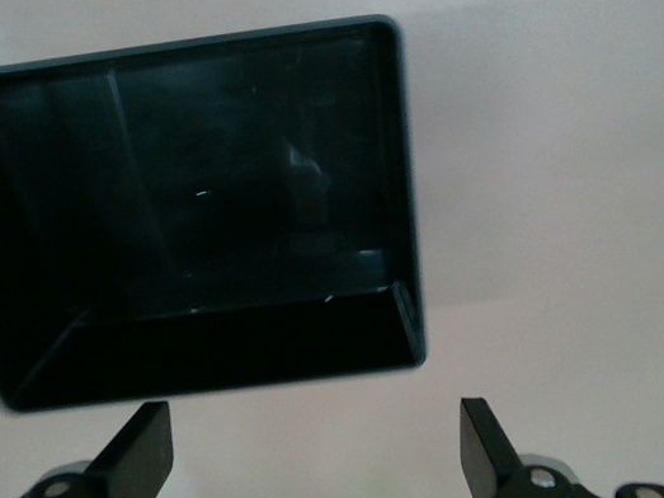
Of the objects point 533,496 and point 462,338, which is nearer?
point 533,496

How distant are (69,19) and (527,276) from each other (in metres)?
0.43

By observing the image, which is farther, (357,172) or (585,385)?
(585,385)

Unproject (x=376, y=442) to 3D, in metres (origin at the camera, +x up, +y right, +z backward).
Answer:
(-0.208, 0.048, -0.534)

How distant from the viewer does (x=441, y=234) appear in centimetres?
42.8

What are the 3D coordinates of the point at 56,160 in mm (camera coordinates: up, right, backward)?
(72, -225, -403)

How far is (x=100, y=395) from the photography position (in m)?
0.39

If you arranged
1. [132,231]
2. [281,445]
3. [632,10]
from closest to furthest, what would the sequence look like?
[632,10] < [132,231] < [281,445]

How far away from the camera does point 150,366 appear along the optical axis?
0.41 metres

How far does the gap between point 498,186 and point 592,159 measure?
0.262 feet

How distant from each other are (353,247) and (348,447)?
0.24 meters

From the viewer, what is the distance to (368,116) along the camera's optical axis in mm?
385

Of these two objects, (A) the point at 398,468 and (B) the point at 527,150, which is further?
(A) the point at 398,468

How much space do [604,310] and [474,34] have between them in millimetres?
287

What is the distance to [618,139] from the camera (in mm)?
389

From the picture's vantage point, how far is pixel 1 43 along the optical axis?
36.5cm

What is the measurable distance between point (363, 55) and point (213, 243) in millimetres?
202

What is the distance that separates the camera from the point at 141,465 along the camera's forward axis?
132 millimetres

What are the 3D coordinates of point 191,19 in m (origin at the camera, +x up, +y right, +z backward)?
(0.168, -0.103, -0.355)

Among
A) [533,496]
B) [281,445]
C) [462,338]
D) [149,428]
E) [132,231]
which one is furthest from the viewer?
[281,445]

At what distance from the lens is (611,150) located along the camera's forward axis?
0.39 m

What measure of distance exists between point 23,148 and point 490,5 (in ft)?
1.25

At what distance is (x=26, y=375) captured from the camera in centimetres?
40.2
